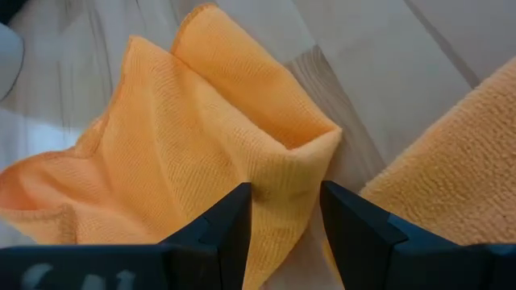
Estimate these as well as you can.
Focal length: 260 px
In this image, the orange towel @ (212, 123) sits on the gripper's left.
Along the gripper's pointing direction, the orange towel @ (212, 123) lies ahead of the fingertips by 34 millimetres.
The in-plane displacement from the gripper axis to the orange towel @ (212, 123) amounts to 35 millimetres left and 21 millimetres up.
